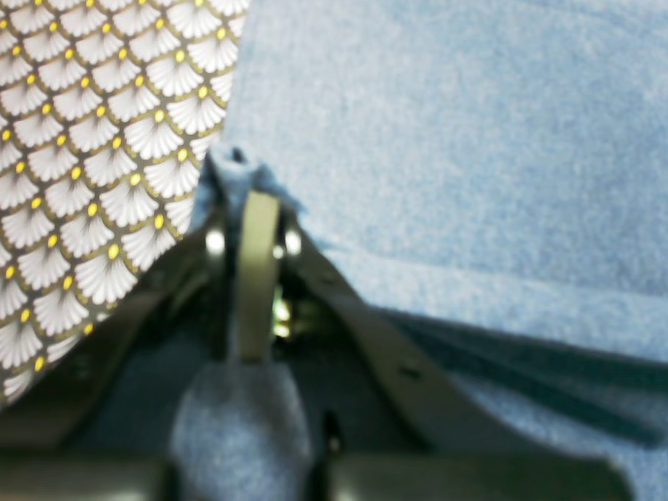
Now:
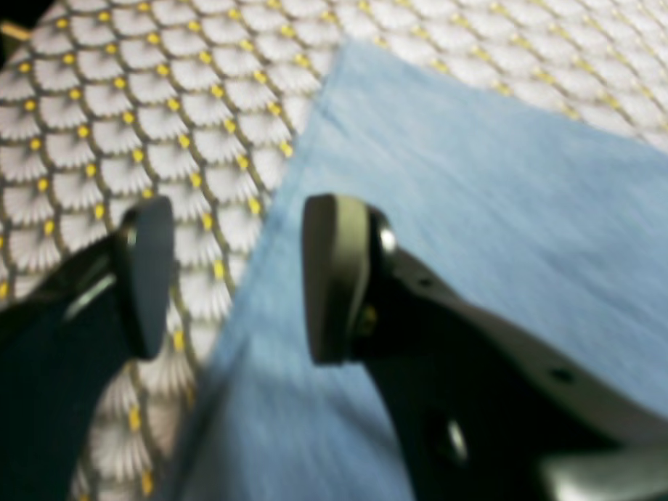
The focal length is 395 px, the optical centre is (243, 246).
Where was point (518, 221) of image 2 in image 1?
hidden
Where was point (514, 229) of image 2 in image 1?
hidden
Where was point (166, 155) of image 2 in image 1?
out of view
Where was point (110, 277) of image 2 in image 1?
on the gripper
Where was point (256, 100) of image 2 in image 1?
[52, 269]
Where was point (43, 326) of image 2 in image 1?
on the gripper
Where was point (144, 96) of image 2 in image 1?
out of view
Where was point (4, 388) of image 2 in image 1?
on the gripper
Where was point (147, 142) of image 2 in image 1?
out of view
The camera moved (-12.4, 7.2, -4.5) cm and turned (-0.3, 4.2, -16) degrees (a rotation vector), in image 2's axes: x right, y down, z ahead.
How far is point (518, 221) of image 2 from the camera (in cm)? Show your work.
Same point in image 1: hidden, so can't triangulate
Depth ≈ 21.3 cm
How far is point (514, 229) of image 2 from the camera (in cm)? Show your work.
Same point in image 1: hidden, so can't triangulate
Depth ≈ 21.2 cm
